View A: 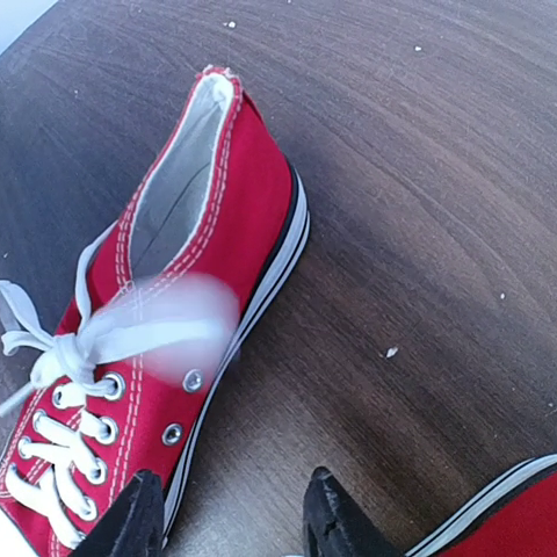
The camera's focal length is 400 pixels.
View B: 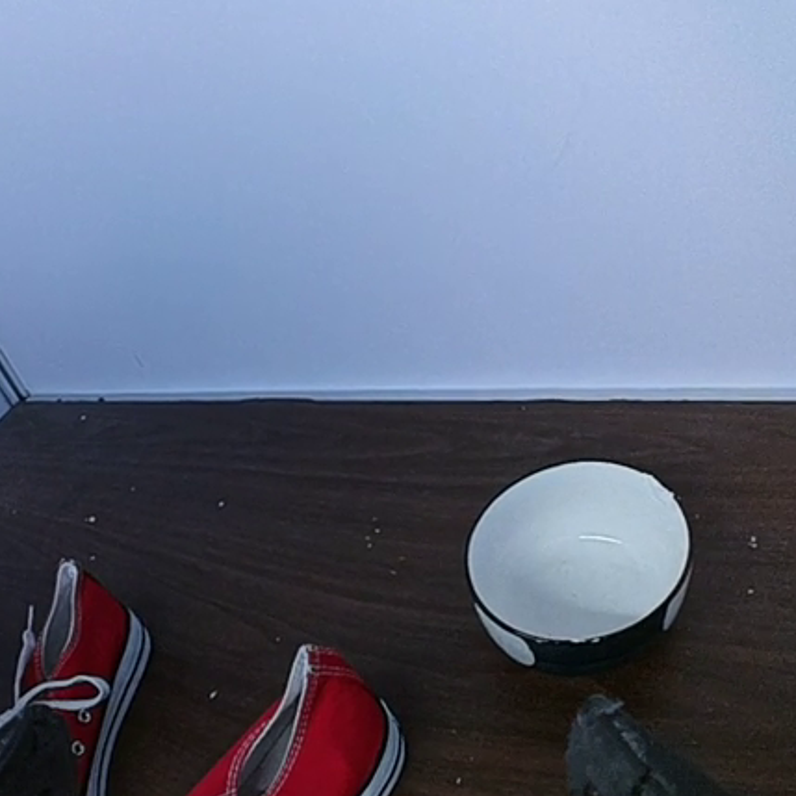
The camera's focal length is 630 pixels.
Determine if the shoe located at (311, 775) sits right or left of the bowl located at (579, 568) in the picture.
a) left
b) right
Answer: a) left
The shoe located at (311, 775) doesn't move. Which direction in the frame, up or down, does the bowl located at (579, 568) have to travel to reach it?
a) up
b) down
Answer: b) down
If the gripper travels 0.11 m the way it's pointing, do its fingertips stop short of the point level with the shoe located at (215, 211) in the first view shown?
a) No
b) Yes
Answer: a) No
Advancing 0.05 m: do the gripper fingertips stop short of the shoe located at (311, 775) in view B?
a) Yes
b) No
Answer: a) Yes
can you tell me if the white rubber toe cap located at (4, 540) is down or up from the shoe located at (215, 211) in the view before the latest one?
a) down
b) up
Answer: a) down
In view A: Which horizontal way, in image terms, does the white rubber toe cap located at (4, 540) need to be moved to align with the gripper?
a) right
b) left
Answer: a) right
